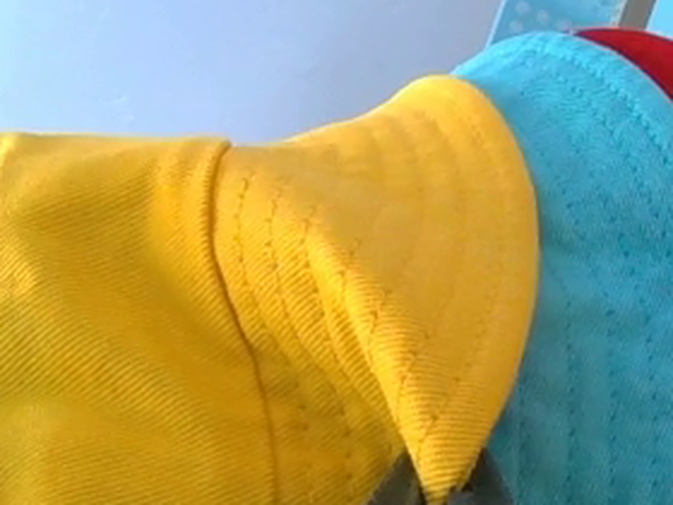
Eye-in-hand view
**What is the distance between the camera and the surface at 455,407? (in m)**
0.127

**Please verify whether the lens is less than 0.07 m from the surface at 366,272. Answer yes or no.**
no

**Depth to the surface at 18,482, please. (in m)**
0.156

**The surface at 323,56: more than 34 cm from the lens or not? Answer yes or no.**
yes

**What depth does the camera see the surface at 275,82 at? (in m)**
0.836

